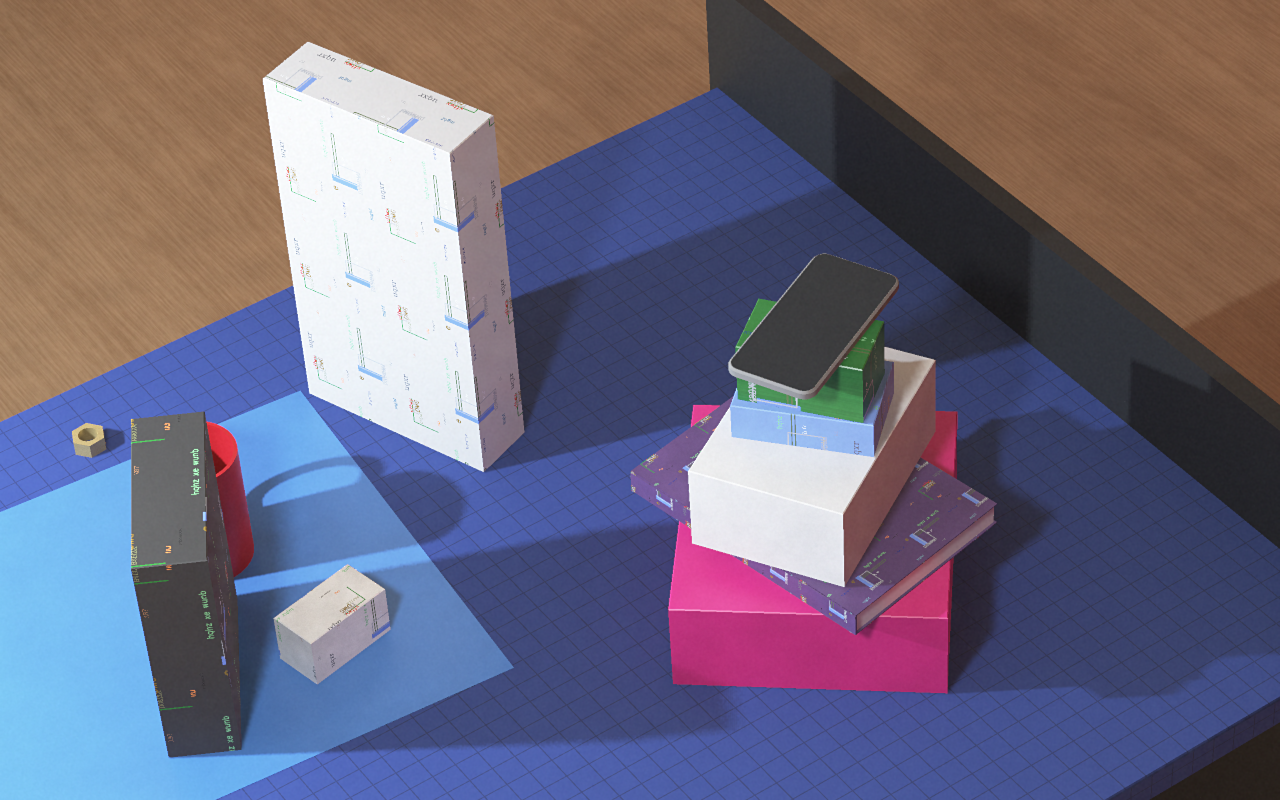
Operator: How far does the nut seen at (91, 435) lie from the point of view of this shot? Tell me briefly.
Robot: Around 3.11 m.
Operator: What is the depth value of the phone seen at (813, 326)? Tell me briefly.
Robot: Maybe 2.75 m.
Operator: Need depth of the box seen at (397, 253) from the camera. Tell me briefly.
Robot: Around 2.95 m.
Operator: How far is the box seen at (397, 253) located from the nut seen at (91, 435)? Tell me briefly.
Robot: approx 0.34 m
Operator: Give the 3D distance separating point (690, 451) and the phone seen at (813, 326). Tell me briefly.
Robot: approx 0.20 m
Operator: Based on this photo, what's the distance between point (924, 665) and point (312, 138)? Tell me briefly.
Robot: Just about 0.63 m.
